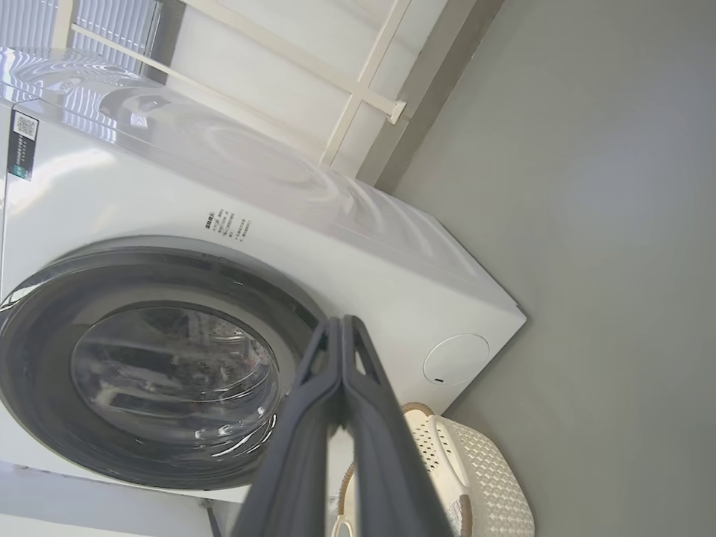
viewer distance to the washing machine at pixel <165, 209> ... 0.363 m.
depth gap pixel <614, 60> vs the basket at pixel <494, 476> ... 0.110 m.
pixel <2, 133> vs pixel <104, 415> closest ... Pixel <2, 133>.
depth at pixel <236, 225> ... 0.383 m.
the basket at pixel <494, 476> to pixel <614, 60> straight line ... 0.605 m.
